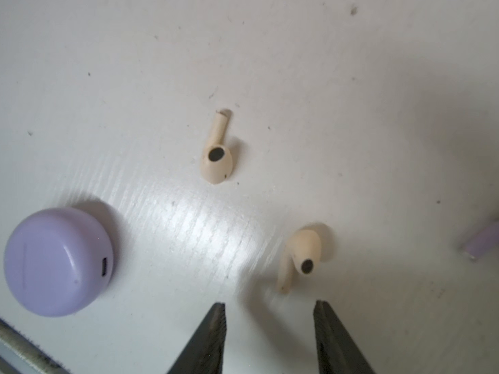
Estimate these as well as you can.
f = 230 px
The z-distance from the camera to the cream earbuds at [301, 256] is 9.8 cm.
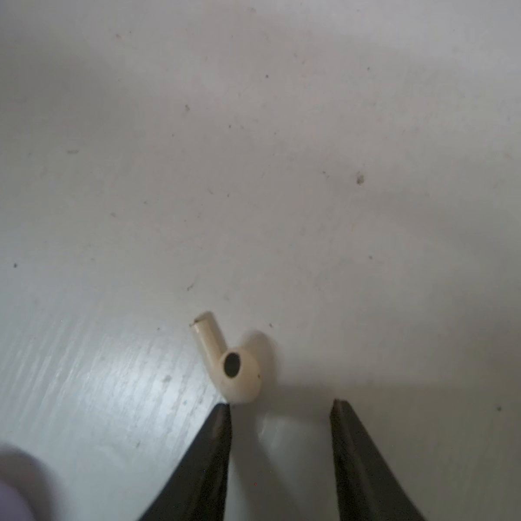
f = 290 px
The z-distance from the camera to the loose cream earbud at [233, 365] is 10.1 cm.
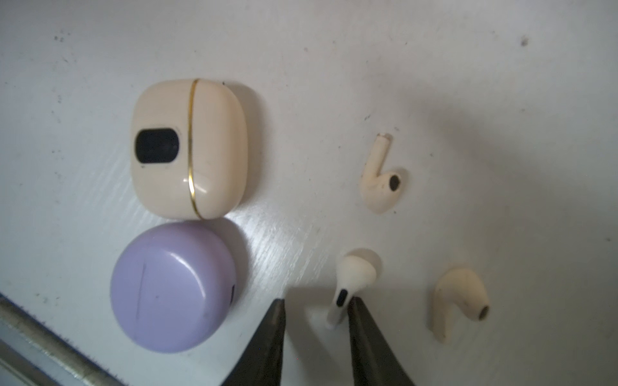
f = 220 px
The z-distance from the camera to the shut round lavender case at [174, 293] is 8.3 cm.
